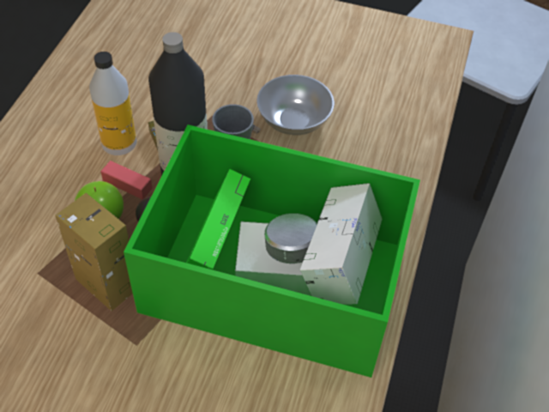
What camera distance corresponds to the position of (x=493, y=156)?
231.2 cm

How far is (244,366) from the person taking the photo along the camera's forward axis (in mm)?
1175

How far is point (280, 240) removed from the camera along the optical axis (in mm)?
1162

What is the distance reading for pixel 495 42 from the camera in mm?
2256

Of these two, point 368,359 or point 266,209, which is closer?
point 368,359

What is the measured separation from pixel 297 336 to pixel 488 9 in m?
1.57

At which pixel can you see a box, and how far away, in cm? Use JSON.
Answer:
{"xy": [96, 250], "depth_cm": 109.4}

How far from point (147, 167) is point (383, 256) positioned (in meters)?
0.46

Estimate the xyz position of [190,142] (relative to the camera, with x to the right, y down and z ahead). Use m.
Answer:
(-0.136, -0.103, 1.259)

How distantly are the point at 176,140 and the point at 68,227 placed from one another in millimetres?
251

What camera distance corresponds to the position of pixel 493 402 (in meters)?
1.24

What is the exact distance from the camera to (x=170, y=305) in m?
1.18

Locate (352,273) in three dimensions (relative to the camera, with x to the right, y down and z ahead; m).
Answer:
(0.110, 0.096, 1.101)

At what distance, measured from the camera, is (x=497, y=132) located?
2.24m

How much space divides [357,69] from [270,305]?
0.68m

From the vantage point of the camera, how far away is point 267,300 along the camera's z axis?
3.551 feet

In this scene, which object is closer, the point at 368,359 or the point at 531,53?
the point at 368,359

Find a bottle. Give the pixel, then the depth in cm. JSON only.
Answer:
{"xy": [176, 96], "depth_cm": 119.6}

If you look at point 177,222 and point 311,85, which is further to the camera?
point 311,85
